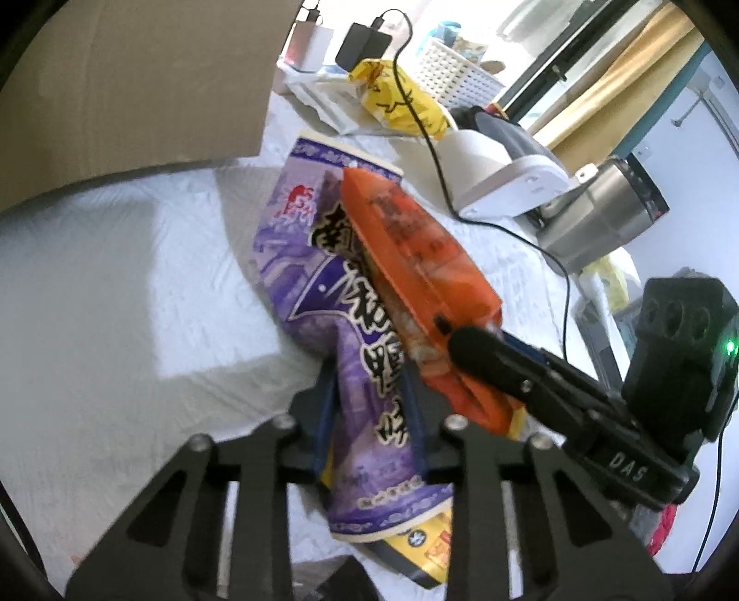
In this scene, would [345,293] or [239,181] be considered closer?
[345,293]

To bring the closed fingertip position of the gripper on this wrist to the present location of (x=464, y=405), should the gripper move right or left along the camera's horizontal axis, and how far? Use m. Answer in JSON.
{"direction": "right", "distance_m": 0.044}

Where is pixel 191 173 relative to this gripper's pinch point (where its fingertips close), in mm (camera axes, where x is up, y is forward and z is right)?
(114, 12, -113)

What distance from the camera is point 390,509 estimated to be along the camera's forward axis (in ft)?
0.294

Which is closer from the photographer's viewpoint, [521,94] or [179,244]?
[179,244]

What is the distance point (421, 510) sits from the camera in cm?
9.1

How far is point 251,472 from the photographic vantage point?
56mm

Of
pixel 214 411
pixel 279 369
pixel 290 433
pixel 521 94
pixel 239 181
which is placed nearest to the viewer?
pixel 290 433

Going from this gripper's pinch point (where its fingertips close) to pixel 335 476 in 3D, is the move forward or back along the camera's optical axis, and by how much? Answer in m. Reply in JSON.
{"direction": "back", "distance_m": 0.032}

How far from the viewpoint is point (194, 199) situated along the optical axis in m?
0.138

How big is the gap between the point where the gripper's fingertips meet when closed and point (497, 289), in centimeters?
15.4

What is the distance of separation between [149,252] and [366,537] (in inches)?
6.71

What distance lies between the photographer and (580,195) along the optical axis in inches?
9.49

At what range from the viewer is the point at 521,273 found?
257mm

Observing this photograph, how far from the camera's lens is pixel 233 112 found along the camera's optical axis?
11.2 cm

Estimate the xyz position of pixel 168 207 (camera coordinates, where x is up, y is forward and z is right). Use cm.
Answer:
(5.2, 12.8, -11.5)

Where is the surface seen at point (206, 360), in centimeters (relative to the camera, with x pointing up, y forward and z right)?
(-2.9, 11.0, -7.3)

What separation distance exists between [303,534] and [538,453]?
4.19 inches

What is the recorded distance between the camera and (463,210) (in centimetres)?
22.7

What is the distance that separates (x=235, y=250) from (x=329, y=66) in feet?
0.863

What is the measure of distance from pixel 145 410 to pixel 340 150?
6.09 inches

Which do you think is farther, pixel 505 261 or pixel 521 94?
pixel 521 94

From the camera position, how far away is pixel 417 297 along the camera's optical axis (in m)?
0.118

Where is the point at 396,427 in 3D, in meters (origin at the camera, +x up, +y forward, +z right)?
(-0.053, 0.105, 0.012)

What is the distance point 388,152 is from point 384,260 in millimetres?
174

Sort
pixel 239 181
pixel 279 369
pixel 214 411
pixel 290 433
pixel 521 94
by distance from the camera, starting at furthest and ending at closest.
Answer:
pixel 521 94 > pixel 239 181 > pixel 279 369 > pixel 214 411 > pixel 290 433

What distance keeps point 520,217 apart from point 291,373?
32.1cm
